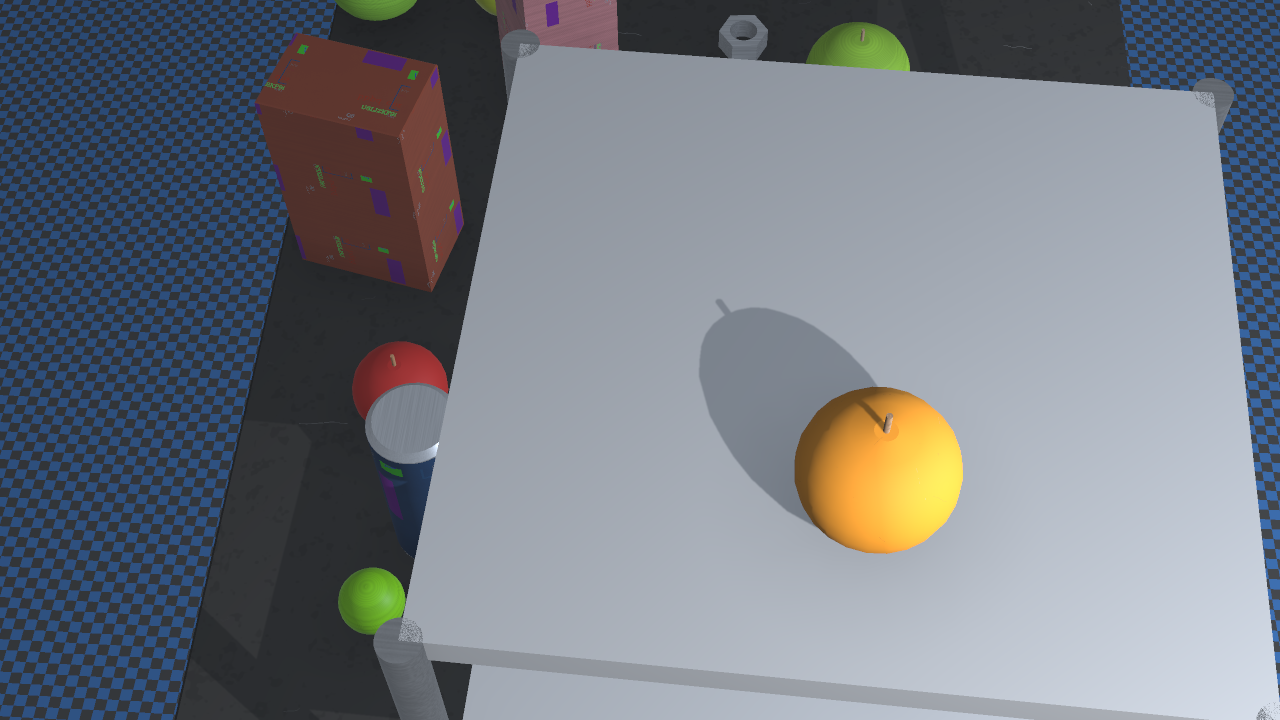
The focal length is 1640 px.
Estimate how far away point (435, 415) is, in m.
0.921
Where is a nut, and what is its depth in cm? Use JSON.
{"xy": [743, 29], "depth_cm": 125.5}
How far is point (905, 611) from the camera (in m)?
0.607
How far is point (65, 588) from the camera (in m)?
1.719
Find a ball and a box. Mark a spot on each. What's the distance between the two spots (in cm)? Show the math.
Ball: at (370, 599), depth ≈ 96.4 cm
Box: at (363, 159), depth ≈ 102.7 cm
Offset across the image ≈ 26.7 cm
Depth offset = 102.7 − 96.4 = 6.3 cm
Straight-line distance = √(offset across the image² + depth offset²) = √(26.7² + 6.3²) = 27.4 cm
